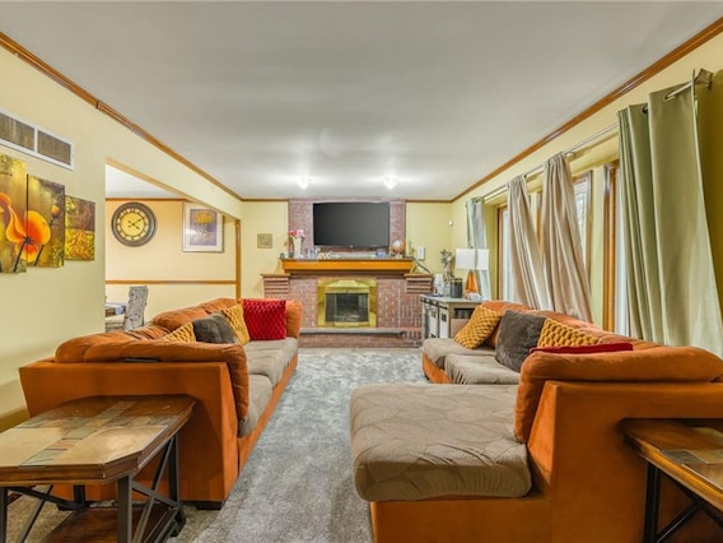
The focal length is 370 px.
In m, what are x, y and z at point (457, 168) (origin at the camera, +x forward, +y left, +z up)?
(4.41, -1.12, 1.20)

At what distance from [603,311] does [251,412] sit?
8.99 ft

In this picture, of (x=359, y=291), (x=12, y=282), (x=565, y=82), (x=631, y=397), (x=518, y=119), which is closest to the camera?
(x=631, y=397)

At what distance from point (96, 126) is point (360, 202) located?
4.10 meters

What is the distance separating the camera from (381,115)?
9.25ft

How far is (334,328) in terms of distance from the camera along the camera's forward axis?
621cm

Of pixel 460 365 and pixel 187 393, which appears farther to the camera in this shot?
pixel 460 365

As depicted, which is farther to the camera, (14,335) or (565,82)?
(565,82)

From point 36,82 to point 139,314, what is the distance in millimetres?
3674

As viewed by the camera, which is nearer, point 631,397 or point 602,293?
point 631,397

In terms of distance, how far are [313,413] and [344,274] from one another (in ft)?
11.0

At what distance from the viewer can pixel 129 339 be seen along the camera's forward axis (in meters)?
2.08

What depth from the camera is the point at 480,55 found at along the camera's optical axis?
2022 millimetres

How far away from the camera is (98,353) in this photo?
1.78m

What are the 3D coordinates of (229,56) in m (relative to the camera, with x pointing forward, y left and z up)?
(2.00, 0.72, 1.17)

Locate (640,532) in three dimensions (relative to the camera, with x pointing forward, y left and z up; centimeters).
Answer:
(156, -114, -106)

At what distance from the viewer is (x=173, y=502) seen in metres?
1.69

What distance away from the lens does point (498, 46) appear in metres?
1.94

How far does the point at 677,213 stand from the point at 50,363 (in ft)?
10.5

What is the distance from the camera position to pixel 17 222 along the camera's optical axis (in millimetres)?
1891

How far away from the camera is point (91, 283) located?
8.20ft

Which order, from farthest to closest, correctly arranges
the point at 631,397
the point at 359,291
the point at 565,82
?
the point at 359,291
the point at 565,82
the point at 631,397

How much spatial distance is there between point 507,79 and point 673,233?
1253mm
